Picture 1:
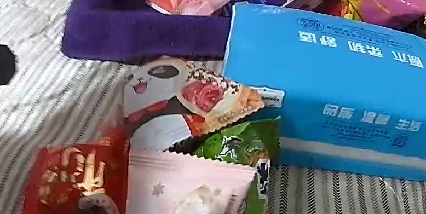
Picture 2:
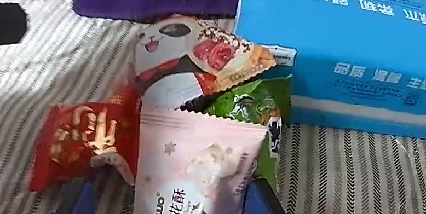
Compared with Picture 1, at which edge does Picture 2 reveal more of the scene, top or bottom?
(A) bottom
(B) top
(A) bottom

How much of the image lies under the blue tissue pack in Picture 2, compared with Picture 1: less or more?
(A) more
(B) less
(A) more

